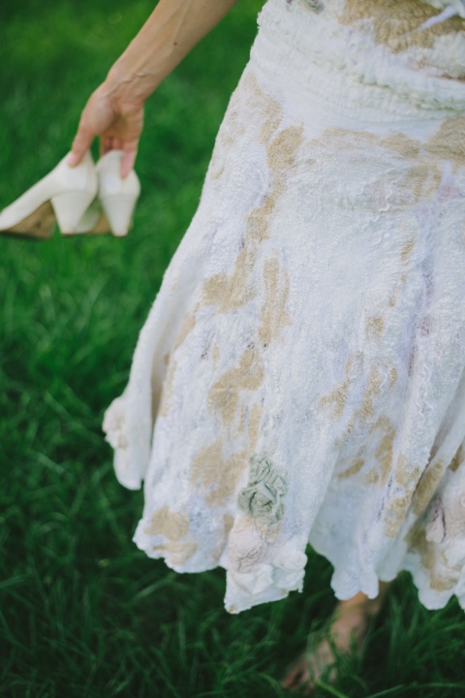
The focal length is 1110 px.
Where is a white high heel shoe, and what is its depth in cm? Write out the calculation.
Pixel: (111, 199)
Edges: (104, 232), (121, 150)
Apparent size = sqrt((121 - 104)^2 + (232 - 150)^2) = 84 px
Physical size ≈ 11.5 cm
Distance = focal length * physical size / apparent size = 1110 * 11.5 / 84 = 152.0 cm
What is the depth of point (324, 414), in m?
1.298
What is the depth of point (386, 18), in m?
1.167
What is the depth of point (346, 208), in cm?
123.3
